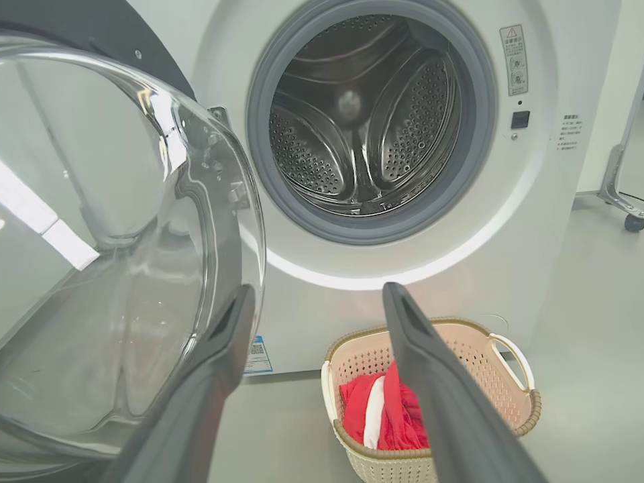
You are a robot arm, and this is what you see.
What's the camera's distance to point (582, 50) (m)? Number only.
0.359
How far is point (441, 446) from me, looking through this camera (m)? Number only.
0.064
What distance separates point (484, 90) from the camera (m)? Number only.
0.391
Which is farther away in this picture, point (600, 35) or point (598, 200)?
point (598, 200)
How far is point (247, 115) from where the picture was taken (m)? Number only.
0.404
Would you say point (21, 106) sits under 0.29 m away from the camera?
Yes
